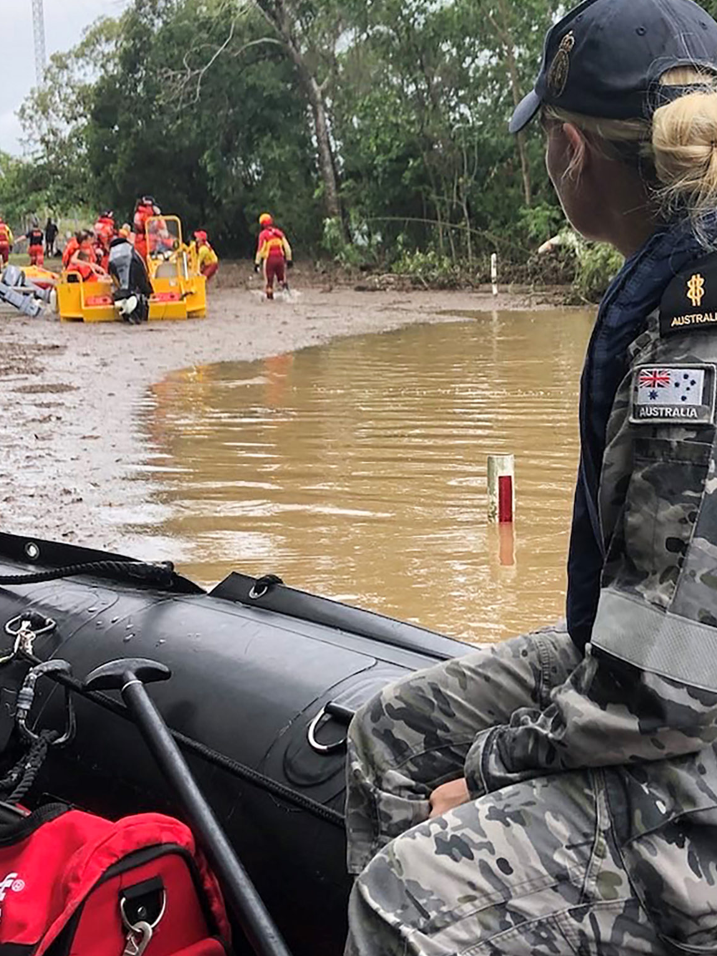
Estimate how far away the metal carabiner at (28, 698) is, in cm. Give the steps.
Edges: (50, 659), (50, 746)
Physical size ≈ 15.1 cm
Size in the image = 746 − 659 = 87 px
Focal length ≈ 1380 px
Depth = focal length × physical size ÷ size in the image = 1380 × 15.1 ÷ 87 = 239.5 cm
